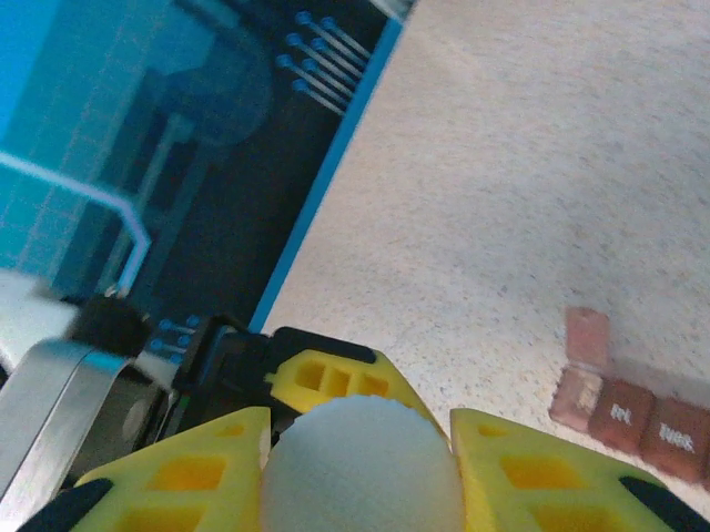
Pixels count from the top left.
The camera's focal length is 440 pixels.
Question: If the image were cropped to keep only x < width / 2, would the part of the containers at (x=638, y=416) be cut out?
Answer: yes

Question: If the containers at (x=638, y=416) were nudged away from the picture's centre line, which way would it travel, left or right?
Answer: right

